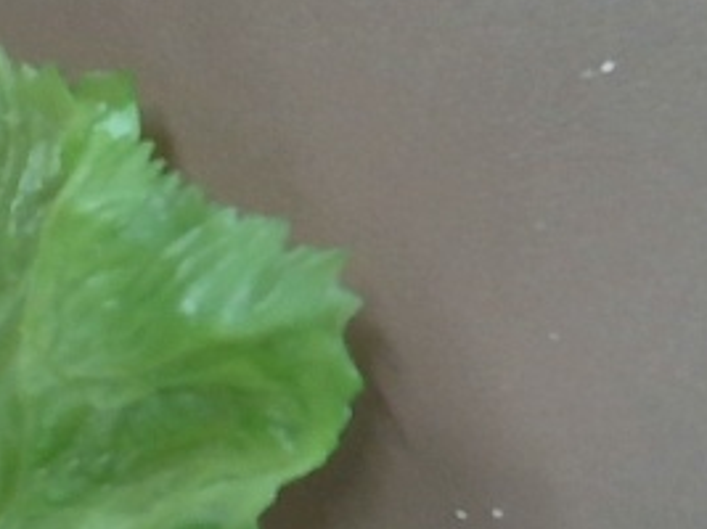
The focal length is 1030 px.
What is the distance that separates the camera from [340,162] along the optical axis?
153 millimetres

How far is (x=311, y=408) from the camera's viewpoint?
0.469ft

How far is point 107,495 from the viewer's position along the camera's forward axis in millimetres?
144

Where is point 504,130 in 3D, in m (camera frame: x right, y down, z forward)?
(0.020, -0.019, 0.148)

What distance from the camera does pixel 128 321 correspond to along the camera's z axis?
0.142 m

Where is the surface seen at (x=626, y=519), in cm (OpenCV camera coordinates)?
(3.7, 3.6, 14.9)

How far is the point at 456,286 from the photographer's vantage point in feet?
0.496

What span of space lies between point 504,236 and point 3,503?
3.27 inches

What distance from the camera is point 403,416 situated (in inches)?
6.07

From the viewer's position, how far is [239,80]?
0.154 m

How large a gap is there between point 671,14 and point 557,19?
0.047 feet

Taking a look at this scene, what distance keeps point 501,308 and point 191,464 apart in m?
0.049

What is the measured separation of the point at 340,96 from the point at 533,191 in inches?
1.21

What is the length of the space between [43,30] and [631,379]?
103 mm

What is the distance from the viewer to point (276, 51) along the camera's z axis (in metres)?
0.153

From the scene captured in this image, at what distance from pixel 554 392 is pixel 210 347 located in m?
0.049

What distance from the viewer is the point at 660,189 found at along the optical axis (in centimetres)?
14.5

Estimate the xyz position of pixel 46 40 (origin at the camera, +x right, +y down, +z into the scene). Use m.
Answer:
(-0.049, -0.036, 0.160)
